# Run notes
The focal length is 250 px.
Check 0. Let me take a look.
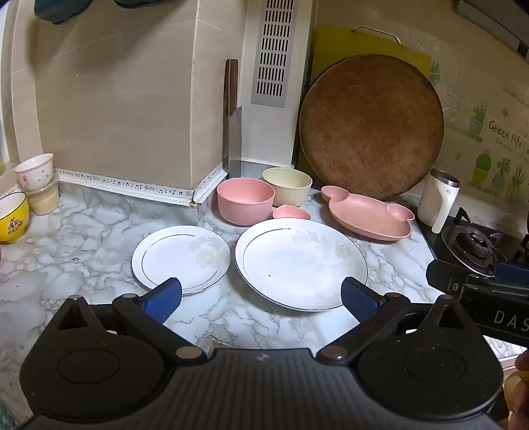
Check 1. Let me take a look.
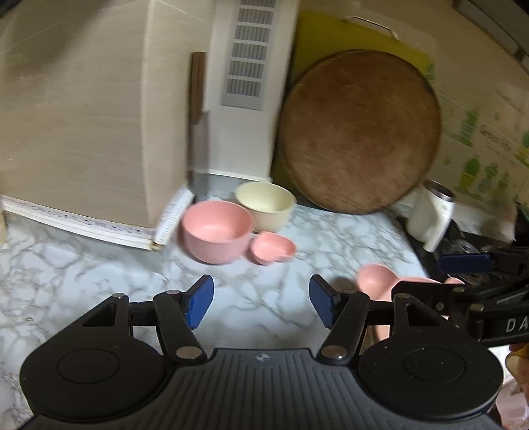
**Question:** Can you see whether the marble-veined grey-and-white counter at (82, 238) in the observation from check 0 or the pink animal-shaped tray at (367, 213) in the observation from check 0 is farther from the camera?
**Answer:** pink animal-shaped tray

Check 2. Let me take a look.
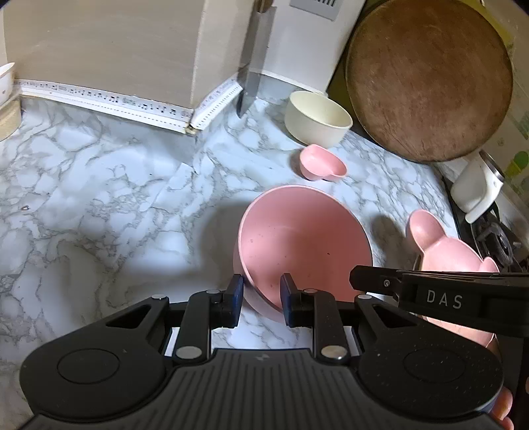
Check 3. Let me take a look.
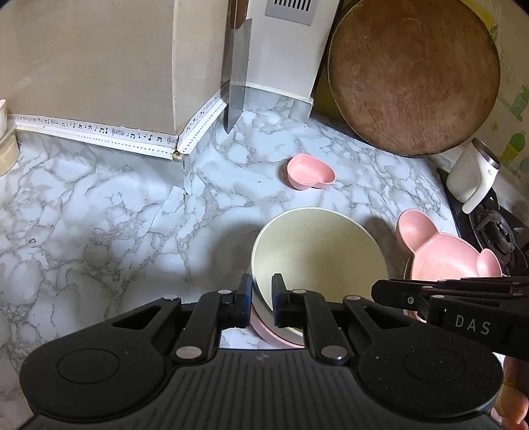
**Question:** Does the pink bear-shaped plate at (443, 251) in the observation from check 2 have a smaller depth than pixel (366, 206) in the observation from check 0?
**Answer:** yes

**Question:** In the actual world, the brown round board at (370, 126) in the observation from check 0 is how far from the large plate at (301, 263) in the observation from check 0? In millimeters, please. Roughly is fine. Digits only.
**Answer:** 360

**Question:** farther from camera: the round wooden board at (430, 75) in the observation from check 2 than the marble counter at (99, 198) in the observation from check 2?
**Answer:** yes

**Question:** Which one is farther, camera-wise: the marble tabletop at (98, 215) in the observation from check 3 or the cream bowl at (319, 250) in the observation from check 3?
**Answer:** marble tabletop

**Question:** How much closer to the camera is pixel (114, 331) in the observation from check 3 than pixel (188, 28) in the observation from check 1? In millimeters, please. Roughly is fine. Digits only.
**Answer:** 195

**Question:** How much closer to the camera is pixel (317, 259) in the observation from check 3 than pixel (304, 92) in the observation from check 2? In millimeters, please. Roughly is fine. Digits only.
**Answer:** 173

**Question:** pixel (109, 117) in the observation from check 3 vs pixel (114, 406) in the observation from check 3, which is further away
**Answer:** pixel (109, 117) in the observation from check 3

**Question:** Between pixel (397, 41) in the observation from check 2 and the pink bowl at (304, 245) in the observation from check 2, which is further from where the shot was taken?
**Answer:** pixel (397, 41) in the observation from check 2

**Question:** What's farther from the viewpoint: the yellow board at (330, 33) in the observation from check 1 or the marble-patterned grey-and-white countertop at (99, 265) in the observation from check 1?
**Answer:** yellow board

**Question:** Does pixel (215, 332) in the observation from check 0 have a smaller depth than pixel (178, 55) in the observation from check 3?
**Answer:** no

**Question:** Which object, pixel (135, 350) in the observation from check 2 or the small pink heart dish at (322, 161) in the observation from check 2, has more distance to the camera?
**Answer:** small pink heart dish at (322, 161) in the observation from check 2

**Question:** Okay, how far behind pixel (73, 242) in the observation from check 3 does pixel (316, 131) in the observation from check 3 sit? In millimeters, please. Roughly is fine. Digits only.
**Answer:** 224

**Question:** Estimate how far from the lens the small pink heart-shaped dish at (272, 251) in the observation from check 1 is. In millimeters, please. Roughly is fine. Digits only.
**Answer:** 423

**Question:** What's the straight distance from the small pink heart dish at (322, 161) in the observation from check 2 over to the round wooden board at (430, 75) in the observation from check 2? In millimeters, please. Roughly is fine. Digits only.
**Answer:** 273

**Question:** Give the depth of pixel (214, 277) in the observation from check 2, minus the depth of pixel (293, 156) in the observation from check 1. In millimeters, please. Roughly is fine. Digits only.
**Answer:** -247

